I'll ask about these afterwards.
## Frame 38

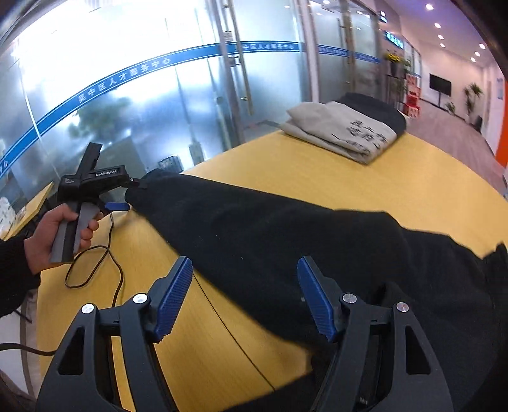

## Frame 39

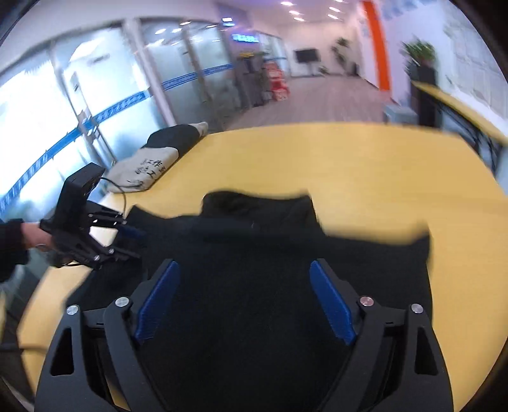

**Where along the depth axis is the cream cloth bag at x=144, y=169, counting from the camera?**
approx. 1.9 ft

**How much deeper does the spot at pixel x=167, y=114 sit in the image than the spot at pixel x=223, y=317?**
approx. 6.3 ft

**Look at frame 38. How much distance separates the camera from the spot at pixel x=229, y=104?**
approx. 4.7 ft

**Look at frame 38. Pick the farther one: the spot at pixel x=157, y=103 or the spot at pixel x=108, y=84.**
the spot at pixel x=157, y=103

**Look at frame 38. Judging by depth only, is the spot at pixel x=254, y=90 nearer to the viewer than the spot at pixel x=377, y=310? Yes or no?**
no

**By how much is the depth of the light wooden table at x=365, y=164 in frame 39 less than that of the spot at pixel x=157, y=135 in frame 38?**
3.2 ft

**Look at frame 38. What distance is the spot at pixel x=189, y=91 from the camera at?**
approx. 4.1 ft

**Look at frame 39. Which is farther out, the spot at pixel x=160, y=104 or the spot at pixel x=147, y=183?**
the spot at pixel x=160, y=104

